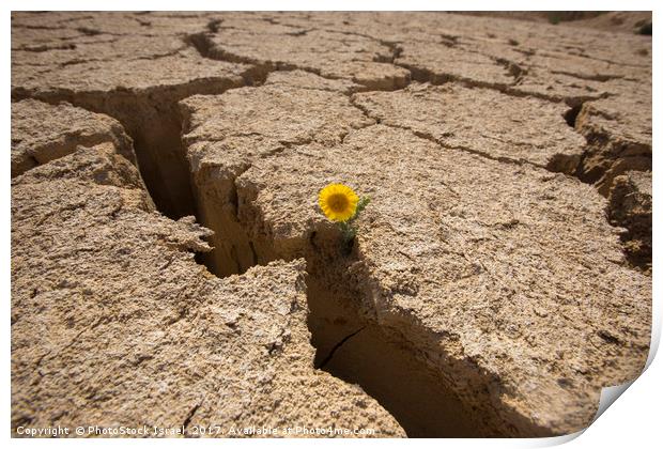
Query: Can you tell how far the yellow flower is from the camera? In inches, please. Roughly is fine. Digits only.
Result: 16
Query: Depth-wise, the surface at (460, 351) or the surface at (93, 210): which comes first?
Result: surface at (460, 351)
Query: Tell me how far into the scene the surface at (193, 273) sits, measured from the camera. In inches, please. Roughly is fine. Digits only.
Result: 14
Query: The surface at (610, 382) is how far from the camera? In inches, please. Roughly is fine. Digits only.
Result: 12
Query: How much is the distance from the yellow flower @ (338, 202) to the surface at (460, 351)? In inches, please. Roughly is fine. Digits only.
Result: 6
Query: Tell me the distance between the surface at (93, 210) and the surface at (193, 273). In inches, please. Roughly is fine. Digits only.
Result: 5
